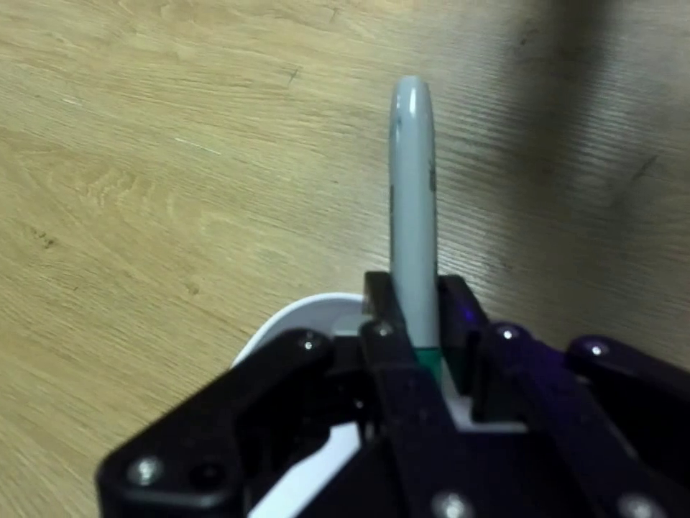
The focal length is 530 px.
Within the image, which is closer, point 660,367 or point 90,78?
point 660,367

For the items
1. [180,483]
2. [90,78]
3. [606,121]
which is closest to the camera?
[180,483]

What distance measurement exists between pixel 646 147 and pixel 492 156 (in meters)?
0.085

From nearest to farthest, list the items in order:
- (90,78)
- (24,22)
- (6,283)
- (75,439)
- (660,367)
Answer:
(660,367), (75,439), (6,283), (90,78), (24,22)

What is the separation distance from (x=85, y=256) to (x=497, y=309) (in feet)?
0.893

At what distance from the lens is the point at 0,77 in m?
0.446

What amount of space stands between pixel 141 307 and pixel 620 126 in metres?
0.317

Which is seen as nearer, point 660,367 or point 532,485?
point 532,485

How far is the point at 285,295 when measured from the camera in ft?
1.054

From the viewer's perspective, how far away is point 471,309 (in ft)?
0.476

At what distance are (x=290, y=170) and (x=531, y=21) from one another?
0.196 meters

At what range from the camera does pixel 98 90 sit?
422 mm

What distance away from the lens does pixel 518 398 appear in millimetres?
103

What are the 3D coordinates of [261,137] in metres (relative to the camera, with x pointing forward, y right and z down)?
(0.374, -0.060, -0.087)

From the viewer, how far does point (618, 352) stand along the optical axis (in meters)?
0.122

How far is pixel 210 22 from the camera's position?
0.432 meters

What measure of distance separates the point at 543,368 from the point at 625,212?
9.27 inches

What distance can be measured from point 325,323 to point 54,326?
204 mm

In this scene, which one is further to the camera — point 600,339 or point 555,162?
point 555,162

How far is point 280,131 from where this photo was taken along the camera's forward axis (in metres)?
0.373

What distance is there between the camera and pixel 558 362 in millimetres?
119

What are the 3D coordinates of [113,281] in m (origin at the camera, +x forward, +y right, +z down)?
(0.345, -0.156, 0.015)

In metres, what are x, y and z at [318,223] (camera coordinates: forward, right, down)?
(0.338, -0.017, -0.023)
